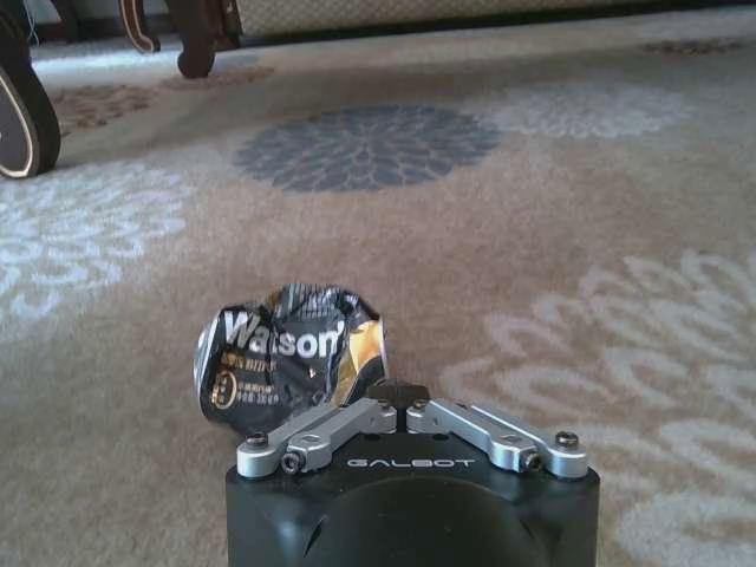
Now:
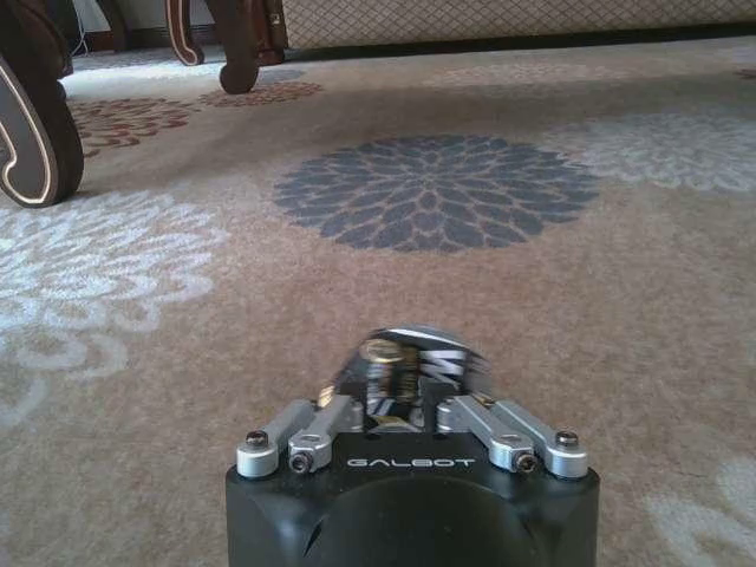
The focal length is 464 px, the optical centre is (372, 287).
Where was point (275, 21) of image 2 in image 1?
[228, 9]
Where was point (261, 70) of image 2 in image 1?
[217, 55]
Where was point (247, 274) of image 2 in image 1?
[213, 215]
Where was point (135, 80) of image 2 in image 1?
[93, 69]
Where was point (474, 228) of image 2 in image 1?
[397, 173]
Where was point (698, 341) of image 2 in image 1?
[546, 233]
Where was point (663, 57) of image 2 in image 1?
[584, 33]
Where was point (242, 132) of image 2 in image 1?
[202, 111]
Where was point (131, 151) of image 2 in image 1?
[100, 131]
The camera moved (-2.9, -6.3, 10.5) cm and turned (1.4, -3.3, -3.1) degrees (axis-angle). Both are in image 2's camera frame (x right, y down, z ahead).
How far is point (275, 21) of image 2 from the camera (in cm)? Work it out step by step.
In image 1: (228, 9)
Lens distortion: small
Without the rotation = (228, 9) rotated by (-1.4, 3.3, 3.1) degrees = (273, 22)
Disparity in x = 273 − 275 = -2 px, too small to triangulate
Depth by eye ≈ 145.6 cm
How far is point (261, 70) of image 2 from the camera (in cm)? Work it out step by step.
In image 1: (217, 55)
Lens distortion: small
Without the rotation = (217, 55) rotated by (-1.4, 3.3, 3.1) degrees = (260, 66)
Disparity in y = 66 − 70 = -4 px, too small to triangulate
Depth by eye ≈ 146.1 cm
